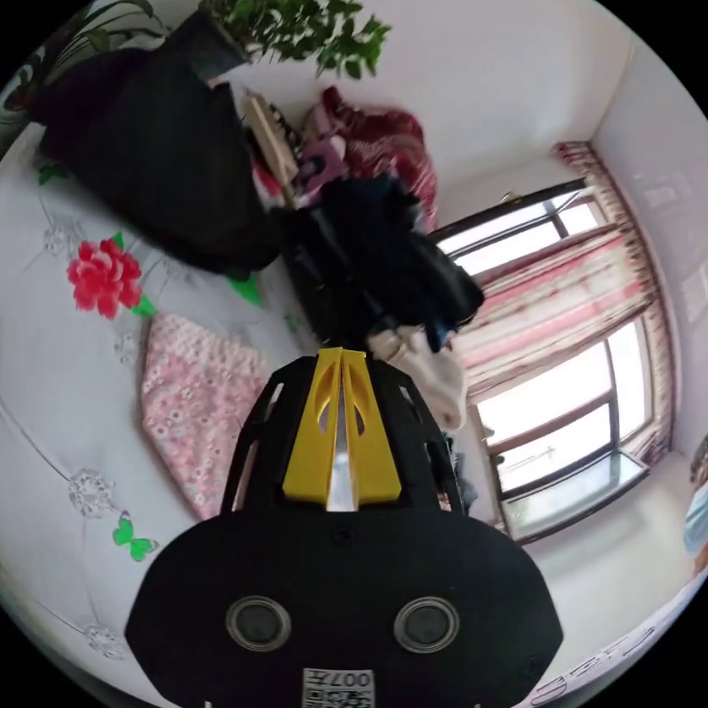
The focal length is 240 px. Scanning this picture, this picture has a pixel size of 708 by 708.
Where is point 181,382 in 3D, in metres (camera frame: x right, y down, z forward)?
(-0.156, 0.026, 0.181)

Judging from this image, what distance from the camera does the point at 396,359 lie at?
18.18 inches

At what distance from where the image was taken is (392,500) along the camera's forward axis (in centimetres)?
6.2

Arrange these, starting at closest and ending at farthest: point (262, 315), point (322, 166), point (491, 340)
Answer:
point (262, 315), point (322, 166), point (491, 340)

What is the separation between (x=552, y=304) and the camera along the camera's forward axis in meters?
1.388

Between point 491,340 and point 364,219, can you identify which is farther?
point 491,340

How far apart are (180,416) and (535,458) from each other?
8.921 ft

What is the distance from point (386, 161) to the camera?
0.748 meters

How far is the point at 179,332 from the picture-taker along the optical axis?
0.185m

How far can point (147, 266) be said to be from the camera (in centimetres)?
17.2

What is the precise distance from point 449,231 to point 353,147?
73.5cm

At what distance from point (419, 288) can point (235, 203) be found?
310 millimetres

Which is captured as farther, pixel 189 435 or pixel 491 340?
pixel 491 340

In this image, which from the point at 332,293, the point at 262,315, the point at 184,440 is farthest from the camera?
the point at 332,293

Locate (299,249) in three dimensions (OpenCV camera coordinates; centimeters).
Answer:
(-10.8, -20.8, 44.2)

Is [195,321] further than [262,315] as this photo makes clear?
No

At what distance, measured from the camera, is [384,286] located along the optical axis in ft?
1.342

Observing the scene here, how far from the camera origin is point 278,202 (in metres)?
0.505

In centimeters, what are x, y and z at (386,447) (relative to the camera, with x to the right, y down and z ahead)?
(1.1, 3.1, 7.4)

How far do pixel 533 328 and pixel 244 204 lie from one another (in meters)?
1.920

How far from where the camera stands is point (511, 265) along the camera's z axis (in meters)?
1.408

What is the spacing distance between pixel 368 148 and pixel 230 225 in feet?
2.747

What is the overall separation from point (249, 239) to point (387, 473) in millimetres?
287
